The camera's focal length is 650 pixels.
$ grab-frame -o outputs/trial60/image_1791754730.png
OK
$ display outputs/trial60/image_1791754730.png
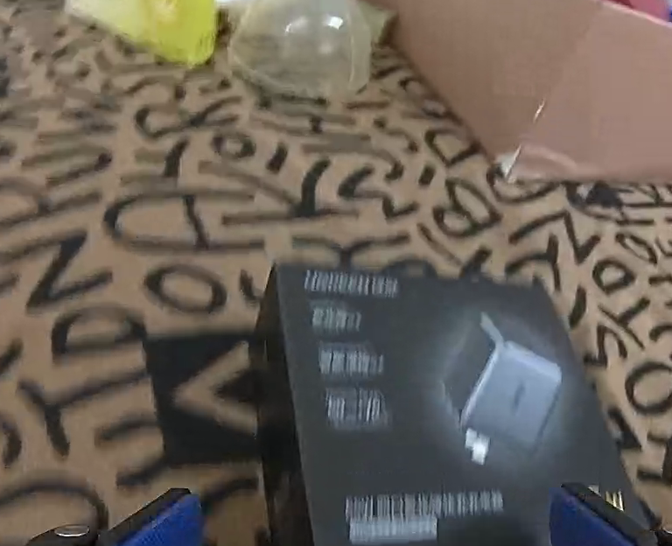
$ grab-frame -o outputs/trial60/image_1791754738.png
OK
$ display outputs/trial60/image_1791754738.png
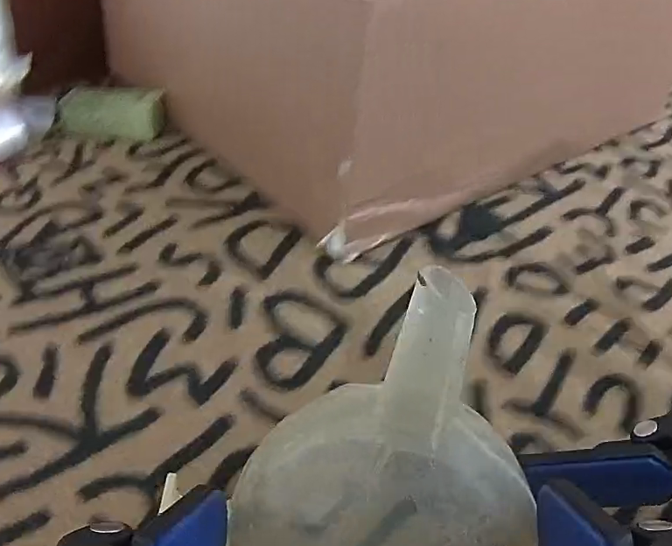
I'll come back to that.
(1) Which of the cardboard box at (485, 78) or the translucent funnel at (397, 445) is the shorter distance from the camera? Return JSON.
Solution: {"answer": "translucent funnel"}
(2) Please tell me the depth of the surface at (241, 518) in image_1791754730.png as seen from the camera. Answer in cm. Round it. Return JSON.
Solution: {"answer_cm": 18}
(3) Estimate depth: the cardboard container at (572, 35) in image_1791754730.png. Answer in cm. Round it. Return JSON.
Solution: {"answer_cm": 30}
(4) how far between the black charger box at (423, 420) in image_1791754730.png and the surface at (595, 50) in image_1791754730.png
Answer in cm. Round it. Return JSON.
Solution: {"answer_cm": 23}
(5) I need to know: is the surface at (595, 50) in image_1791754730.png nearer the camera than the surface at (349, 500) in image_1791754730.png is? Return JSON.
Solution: {"answer": false}
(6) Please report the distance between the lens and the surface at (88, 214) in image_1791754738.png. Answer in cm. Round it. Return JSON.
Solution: {"answer_cm": 30}
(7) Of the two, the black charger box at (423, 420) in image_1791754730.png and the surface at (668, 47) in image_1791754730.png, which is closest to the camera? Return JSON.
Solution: {"answer": "black charger box at (423, 420) in image_1791754730.png"}
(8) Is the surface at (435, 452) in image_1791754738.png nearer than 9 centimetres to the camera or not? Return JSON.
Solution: {"answer": false}
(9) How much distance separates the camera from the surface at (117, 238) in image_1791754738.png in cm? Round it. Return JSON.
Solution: {"answer_cm": 29}
